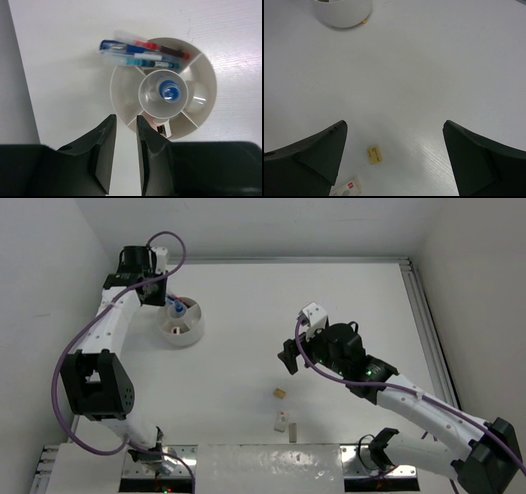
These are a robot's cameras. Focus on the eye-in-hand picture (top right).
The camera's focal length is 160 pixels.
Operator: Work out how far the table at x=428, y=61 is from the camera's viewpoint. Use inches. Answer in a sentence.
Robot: The table at x=428, y=61 has a depth from the camera of 15.2 inches.
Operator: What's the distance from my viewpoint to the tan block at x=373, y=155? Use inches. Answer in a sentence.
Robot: The depth of the tan block at x=373, y=155 is 12.4 inches.
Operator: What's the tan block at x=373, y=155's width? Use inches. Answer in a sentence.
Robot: The physical width of the tan block at x=373, y=155 comes out to 0.9 inches.
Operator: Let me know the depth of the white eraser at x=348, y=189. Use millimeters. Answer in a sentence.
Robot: The range from the camera to the white eraser at x=348, y=189 is 295 millimeters.
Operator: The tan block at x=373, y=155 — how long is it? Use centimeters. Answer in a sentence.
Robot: Judging from the image, the tan block at x=373, y=155 is about 3.3 centimeters long.
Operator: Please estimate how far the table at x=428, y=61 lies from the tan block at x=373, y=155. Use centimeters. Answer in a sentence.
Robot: A straight line from the table at x=428, y=61 to the tan block at x=373, y=155 would be 24.5 centimeters long.
